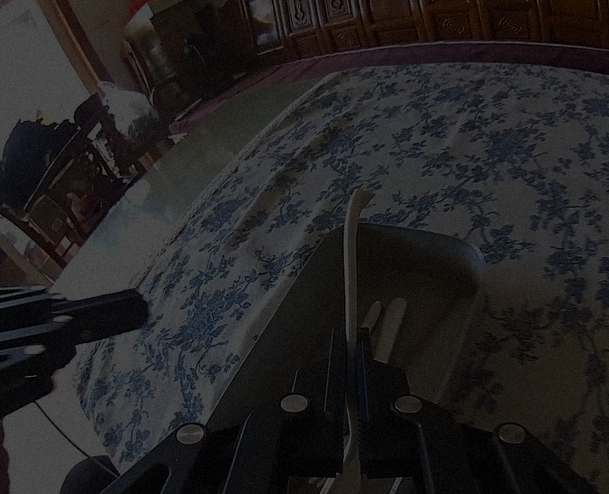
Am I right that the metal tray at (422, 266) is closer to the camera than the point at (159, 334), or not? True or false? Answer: true
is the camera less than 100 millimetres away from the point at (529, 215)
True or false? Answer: false
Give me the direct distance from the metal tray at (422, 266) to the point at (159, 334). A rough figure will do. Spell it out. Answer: two hundred eighty millimetres
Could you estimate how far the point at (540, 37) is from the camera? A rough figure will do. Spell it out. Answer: seven hundred forty-five millimetres
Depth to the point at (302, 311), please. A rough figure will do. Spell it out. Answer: two hundred forty-two millimetres
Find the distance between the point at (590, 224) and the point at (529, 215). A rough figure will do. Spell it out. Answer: sixty-one millimetres
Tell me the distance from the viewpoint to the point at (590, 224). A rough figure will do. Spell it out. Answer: two hundred eight millimetres
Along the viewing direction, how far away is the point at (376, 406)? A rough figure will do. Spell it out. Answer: seventy-eight millimetres
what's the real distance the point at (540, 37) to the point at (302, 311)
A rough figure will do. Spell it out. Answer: one thousand two hundred eleven millimetres
